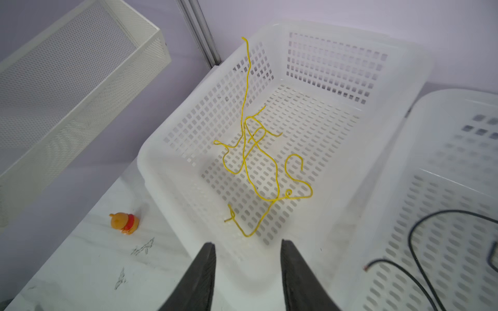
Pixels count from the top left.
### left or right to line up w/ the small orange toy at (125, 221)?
left

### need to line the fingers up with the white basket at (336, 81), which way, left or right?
right

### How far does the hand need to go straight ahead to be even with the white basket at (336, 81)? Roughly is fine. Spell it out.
twenty-seven centimetres

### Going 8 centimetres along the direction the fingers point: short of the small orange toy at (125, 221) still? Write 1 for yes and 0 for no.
1

